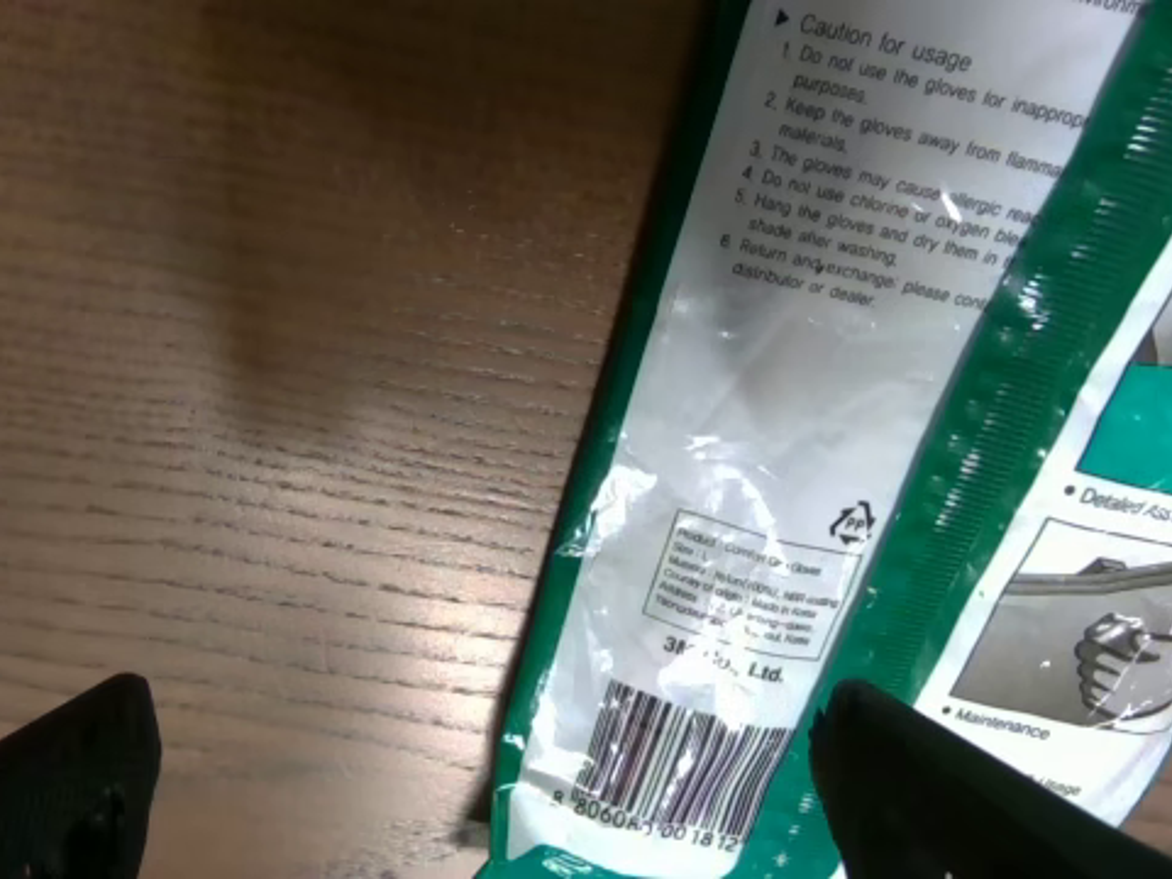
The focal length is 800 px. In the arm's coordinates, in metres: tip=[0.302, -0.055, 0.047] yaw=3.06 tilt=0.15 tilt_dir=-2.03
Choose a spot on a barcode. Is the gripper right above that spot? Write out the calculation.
Barcode: at (680, 770)
Going straight down, the gripper lands at: (460, 533)
Offset right in the picture ≈ 0.042 m
Offset up in the picture ≈ -0.046 m
Picture right, in the arm's axes = (cos(yaw), sin(yaw)) = (cos(3.06), sin(3.06)) = (-0.997, 0.082)
Picture up, in the arm's axes = (-sin(yaw), cos(yaw)) = (-0.082, -0.997)
Move = offset right · picture right + offset up · picture up = 0.042 · (-0.997, 0.082) + (-0.046) · (-0.082, -0.997) = (-0.038, 0.049) m
Goal = tip + move = (0.302, -0.055) + (-0.038, 0.049) = (0.264, -0.006) m
Length of the move = √((-0.038)² + 0.049²) = 0.062 m
Lined up (within 0.02 m)? 0.062 ≥ 0.02, so no
